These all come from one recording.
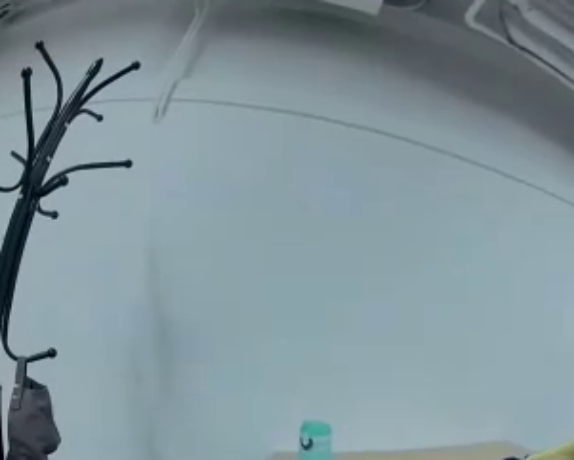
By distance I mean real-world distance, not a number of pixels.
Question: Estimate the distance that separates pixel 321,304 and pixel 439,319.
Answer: 20.6 inches

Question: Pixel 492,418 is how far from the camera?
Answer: 34.7 inches

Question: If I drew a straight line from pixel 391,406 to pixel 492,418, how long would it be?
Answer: 21.3 inches

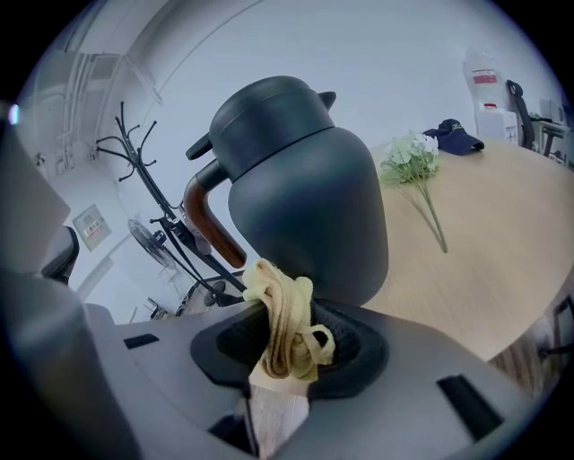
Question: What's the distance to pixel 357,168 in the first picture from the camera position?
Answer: 53.3 inches

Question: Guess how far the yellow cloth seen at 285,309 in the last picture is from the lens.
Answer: 3.7 inches

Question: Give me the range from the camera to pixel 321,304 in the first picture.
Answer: 43.4 inches

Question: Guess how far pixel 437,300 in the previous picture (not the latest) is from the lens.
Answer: 43.8 inches

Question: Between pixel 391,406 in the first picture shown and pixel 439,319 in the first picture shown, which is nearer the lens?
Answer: Pixel 391,406 in the first picture shown

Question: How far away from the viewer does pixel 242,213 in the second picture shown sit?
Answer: 3.3 inches

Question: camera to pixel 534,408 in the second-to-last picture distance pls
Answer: 34.7 inches

